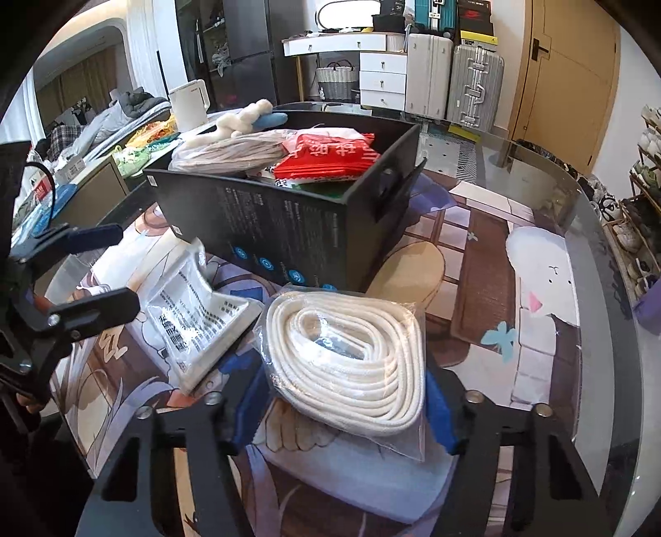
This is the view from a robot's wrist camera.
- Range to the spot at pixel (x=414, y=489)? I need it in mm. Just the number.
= 85
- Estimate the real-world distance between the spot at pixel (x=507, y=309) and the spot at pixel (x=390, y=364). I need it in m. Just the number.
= 0.100
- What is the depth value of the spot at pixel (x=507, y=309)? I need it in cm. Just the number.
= 14.1
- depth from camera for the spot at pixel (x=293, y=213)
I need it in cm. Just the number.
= 9.8
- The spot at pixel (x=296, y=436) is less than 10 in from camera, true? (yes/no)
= yes
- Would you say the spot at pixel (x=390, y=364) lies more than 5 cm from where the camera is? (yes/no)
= yes
